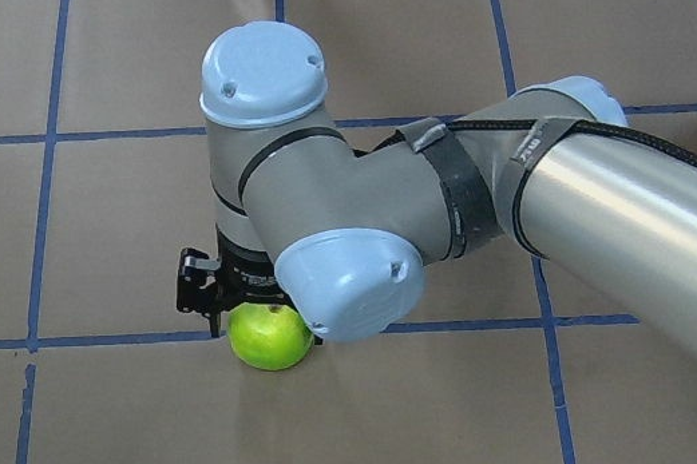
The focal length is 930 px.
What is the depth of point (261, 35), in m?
0.560
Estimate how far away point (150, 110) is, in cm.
99.7
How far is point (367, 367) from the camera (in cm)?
86.3
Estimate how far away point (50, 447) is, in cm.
85.0
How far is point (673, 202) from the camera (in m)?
0.422
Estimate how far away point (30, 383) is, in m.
0.873
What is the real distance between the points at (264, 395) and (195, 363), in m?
0.071
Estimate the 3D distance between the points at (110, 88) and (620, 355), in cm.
59.3
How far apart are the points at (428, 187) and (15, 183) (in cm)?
57.8
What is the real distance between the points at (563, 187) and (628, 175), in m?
0.037
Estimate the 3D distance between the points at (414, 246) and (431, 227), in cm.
1.5
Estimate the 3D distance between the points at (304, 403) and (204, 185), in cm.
25.9
